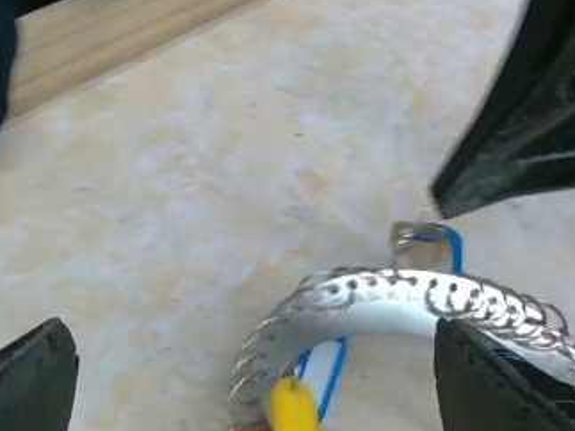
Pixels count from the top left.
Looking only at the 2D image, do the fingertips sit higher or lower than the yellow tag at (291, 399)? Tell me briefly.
In the 2D image, the fingertips appear higher than the yellow tag at (291, 399).
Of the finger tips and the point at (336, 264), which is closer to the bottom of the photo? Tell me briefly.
The finger tips are closer to the bottom edge than the point at (336, 264).
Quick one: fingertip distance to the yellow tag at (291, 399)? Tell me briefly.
It measures 10.5 cm.
